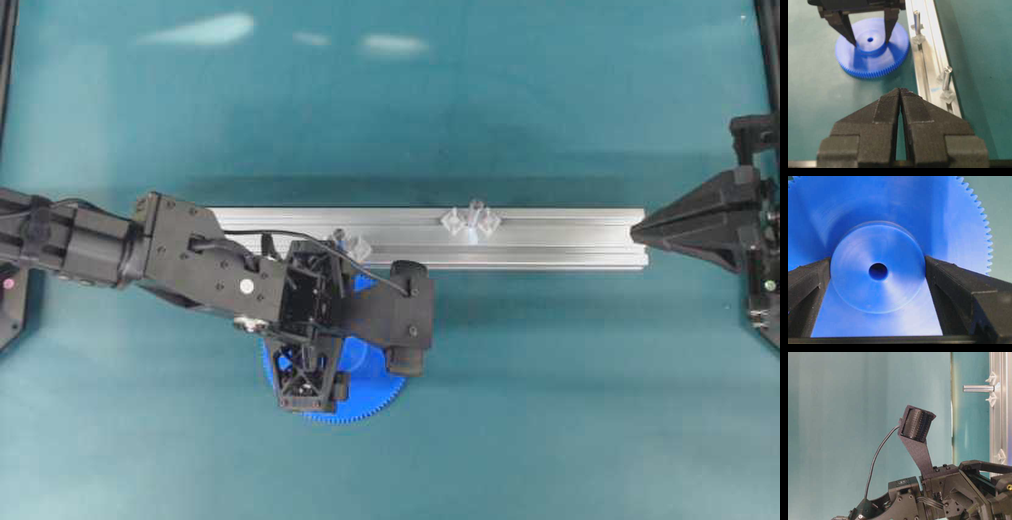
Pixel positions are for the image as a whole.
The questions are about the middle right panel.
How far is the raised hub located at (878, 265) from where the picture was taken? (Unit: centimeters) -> 16.8 centimeters.
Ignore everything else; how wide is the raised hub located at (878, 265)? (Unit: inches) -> 2.3 inches.
